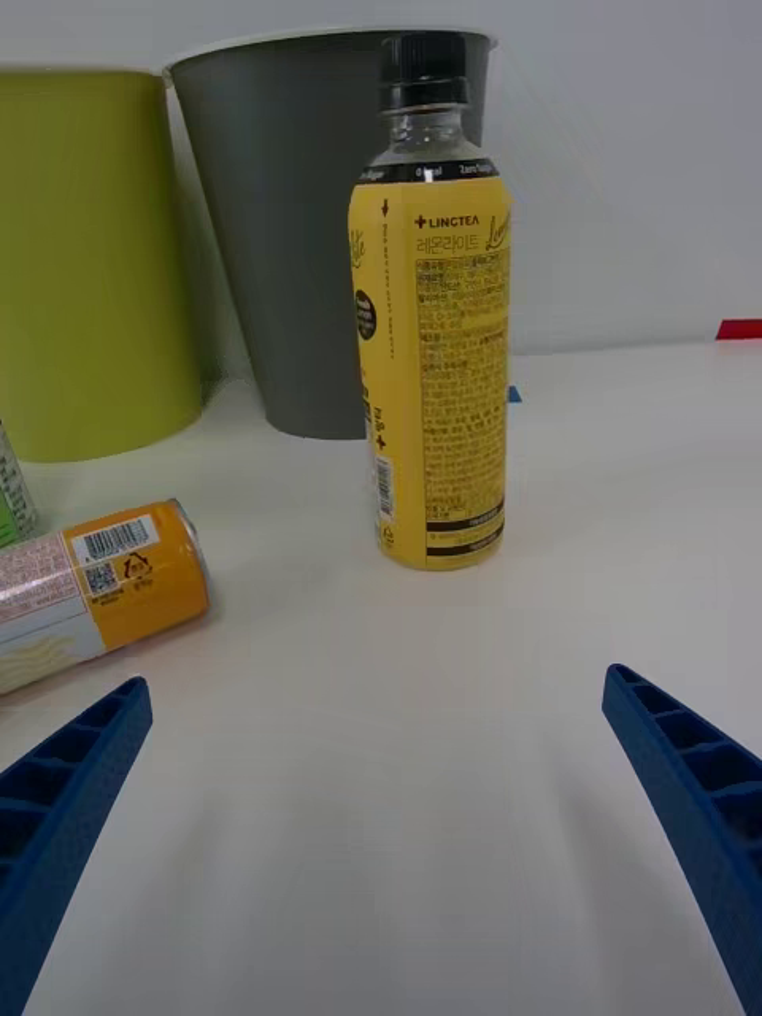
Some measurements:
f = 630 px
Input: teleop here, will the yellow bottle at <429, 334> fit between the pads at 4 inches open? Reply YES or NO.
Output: YES
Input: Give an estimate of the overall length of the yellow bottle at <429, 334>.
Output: ~8.0 inches
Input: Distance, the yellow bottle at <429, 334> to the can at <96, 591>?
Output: ~6.2 inches
